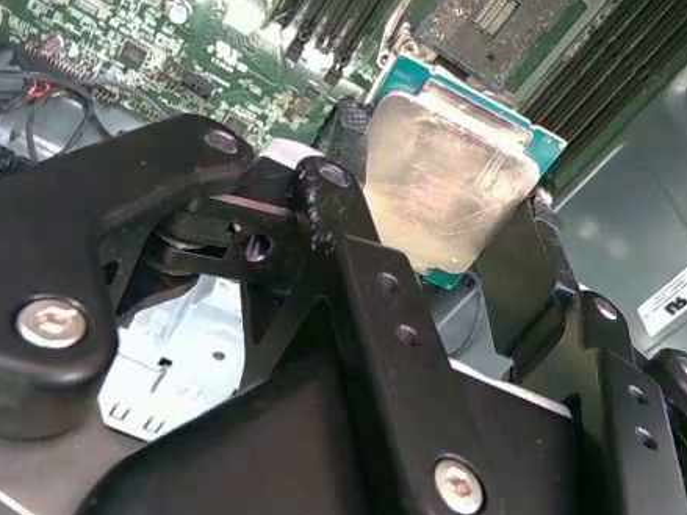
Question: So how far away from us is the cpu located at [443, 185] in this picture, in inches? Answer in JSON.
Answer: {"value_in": 5.7}

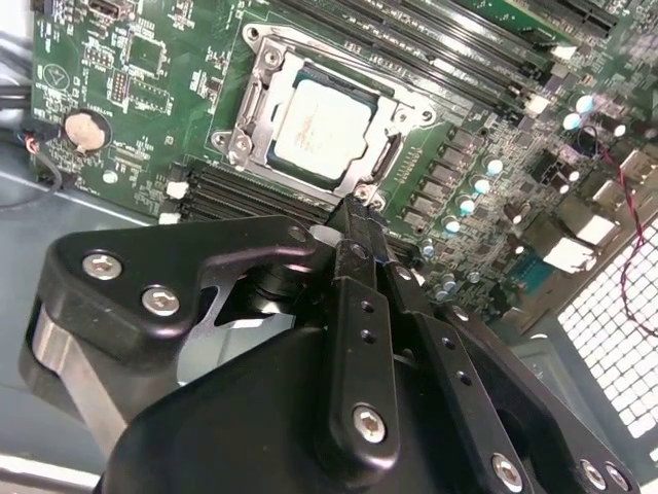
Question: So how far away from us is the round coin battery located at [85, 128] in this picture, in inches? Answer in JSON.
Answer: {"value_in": 8.3}

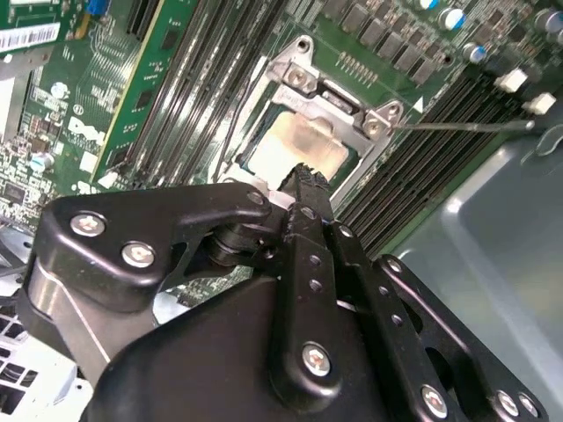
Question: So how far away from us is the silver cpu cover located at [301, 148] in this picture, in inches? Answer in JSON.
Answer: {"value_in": 7.2}

